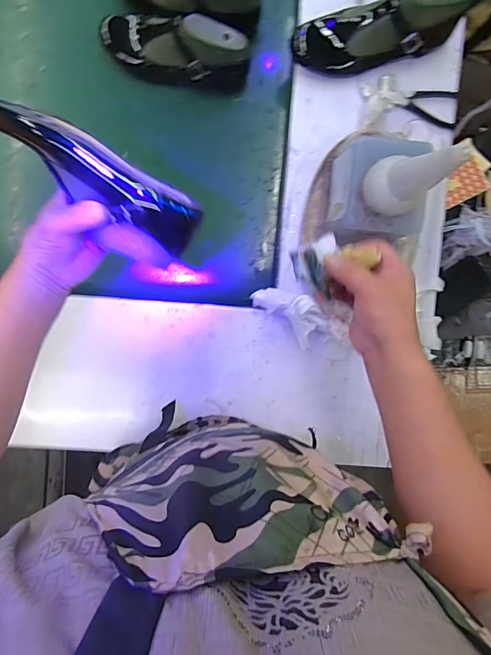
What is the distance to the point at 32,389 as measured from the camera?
607 mm

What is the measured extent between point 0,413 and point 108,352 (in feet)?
0.811

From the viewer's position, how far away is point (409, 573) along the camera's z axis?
258mm

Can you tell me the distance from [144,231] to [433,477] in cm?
36.8

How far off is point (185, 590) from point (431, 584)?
0.156m

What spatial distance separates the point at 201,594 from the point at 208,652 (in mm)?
28

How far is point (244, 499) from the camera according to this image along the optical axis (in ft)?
0.905

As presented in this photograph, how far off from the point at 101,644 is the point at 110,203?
1.137ft

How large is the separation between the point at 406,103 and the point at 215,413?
0.548m

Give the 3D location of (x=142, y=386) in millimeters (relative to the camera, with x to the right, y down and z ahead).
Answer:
(-165, 93, 627)

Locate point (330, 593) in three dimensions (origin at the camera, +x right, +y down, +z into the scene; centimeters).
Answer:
(4.6, 14.5, 22.5)

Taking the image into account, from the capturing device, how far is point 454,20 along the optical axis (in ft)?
1.837

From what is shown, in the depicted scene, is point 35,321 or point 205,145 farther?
point 205,145

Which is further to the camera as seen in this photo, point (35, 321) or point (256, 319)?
point (256, 319)

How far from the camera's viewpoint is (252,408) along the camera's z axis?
0.636 metres

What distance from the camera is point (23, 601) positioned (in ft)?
0.614

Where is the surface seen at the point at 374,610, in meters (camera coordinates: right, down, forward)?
(0.067, 0.147, 0.216)

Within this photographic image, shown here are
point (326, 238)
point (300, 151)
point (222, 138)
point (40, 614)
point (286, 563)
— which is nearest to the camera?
point (40, 614)

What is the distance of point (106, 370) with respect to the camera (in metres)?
0.624

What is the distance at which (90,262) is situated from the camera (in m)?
0.437

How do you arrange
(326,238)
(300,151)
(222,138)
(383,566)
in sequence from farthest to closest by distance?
(222,138)
(300,151)
(326,238)
(383,566)

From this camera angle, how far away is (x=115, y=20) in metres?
0.588

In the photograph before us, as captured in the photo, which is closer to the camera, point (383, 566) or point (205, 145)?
point (383, 566)
